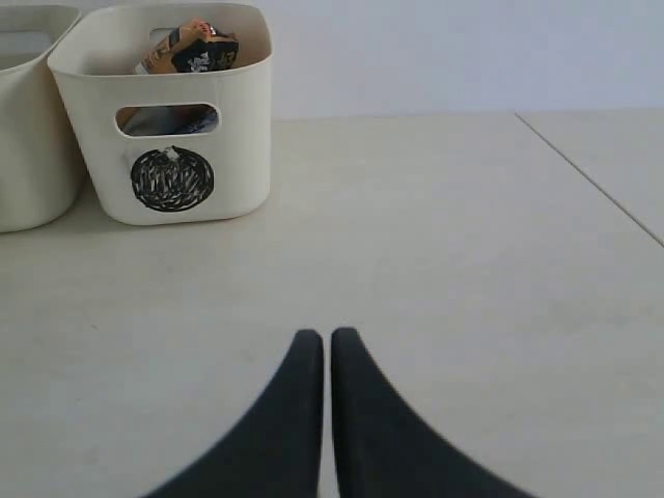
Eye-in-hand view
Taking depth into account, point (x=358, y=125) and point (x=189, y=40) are 10.4 inches apart.
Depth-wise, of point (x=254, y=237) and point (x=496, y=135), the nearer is point (x=254, y=237).
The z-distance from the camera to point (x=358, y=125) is 26.0 inches.
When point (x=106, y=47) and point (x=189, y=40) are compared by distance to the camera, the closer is point (x=189, y=40).
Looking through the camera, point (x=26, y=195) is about 17.2 inches away.
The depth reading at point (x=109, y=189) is 17.3 inches.
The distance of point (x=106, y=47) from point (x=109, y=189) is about 7.6 inches.
